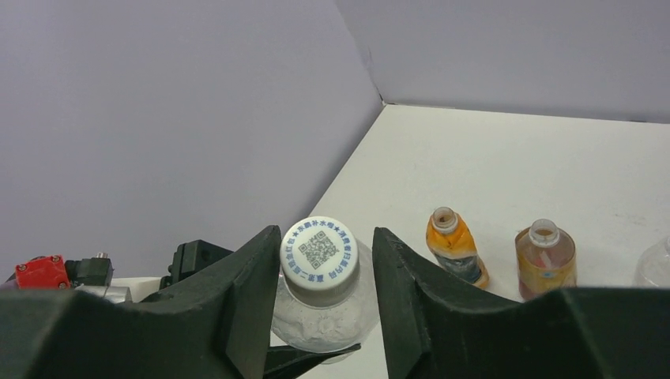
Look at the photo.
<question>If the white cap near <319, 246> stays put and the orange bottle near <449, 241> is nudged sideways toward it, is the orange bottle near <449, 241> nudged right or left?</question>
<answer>Left.</answer>
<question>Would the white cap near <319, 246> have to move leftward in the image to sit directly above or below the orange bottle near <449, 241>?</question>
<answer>No.</answer>
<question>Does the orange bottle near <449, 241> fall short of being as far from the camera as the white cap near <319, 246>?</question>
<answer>No.</answer>
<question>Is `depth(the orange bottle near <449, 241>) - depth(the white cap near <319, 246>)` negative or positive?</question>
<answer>Positive.</answer>
